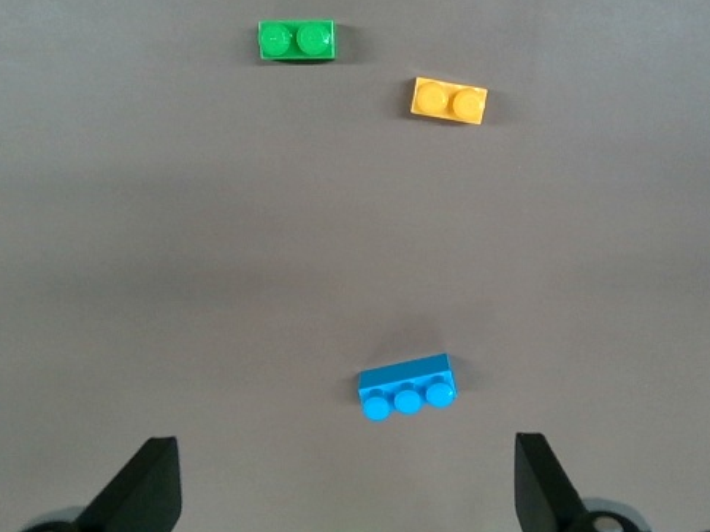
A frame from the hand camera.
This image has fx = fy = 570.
How far left or right of the fingertips is the green brick? A rough figure will do.
Answer: 6 cm to the left
how far forward must the claw go to be level with the block near (402, 386)
A rough figure will do.
Answer: ~38 cm
If I want the jaws centered on the green brick vertically in the wrist view, how far up or down do I go? A rough figure will do.
Answer: 19 cm up
Looking at the image, is the block near (402, 386) situated on the gripper's left or right?
Answer: right
